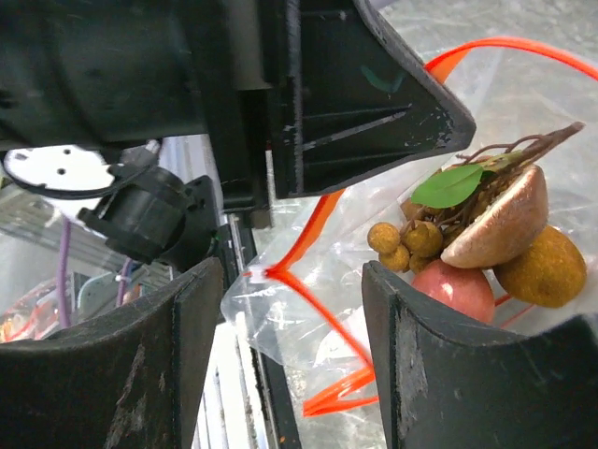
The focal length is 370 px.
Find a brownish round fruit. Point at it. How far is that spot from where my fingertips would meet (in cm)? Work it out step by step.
Where the fingertips would meet: at (298, 263), depth ≈ 14.9 cm
Brownish round fruit: at (547, 276), depth ≈ 23.7 cm
Forward = object depth - fingertip depth = 23.7 - 14.9 = 8.8 cm
Right of the fingertips ≈ 16.0 cm
Down from the fingertips ≈ 1.9 cm
Distance = √(forward² + right² + down²) = √(8.8² + 16.0² + 1.9²) = 18.4 cm
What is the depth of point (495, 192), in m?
0.226
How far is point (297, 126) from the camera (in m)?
0.112
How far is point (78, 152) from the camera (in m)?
0.307
